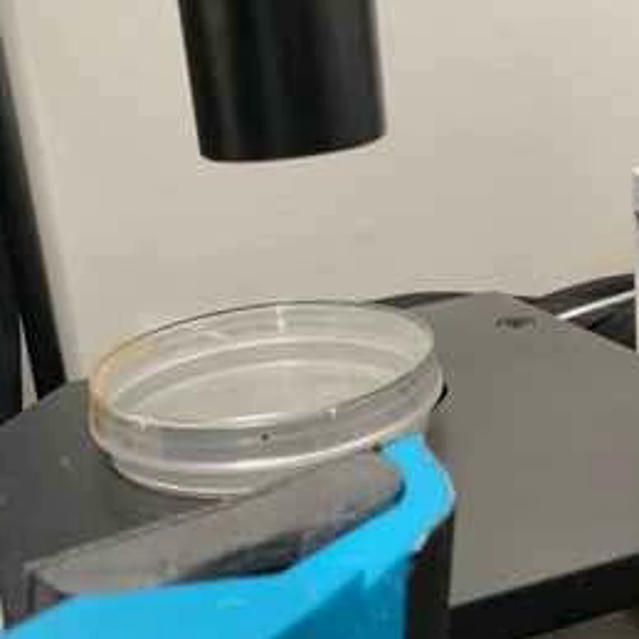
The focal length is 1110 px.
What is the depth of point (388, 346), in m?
0.274
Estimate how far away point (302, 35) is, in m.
0.225
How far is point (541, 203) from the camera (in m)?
1.005
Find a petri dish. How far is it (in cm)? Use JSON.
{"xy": [218, 405], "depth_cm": 25.7}
